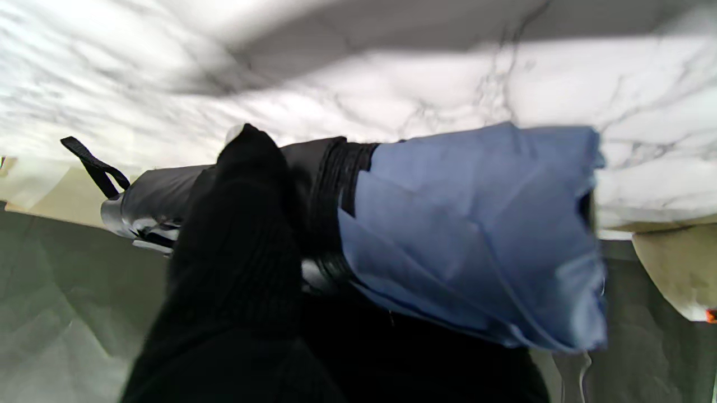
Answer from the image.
I'd like the distance from the camera to point (151, 313).
Answer:
Roughly 28.1 in.
I need the actual distance from point (614, 278) to point (637, 305), not the on-screen one.
Answer:
Just about 2.7 in.
Compare the depth of point (630, 218) and point (637, 305); which is closer to the camera?
Answer:
I'd say point (630, 218).
Which is the more distant of point (158, 265) and point (344, 61)?
Answer:
Probably point (158, 265).
camera to point (68, 342) distance pls
Answer:
Estimated at 28.0 in.
Tell me how far it is between point (151, 313) and point (68, 342).
Answer:
They're about 8.4 in apart.
Distance of point (344, 61) relative to point (158, 265)?
Answer:
About 30.7 in, straight-line.
